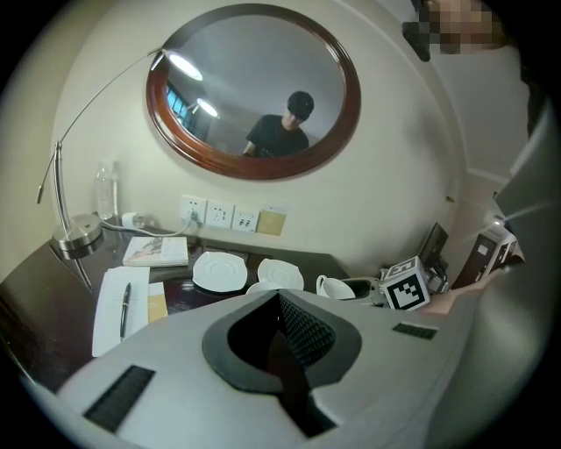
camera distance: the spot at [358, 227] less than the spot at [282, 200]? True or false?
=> False
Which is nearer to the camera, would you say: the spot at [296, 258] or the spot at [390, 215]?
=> The spot at [296, 258]
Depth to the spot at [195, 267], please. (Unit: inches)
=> About 12.0 inches
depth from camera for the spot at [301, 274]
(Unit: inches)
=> About 17.1 inches
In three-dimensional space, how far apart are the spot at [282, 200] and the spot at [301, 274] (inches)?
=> About 10.7 inches
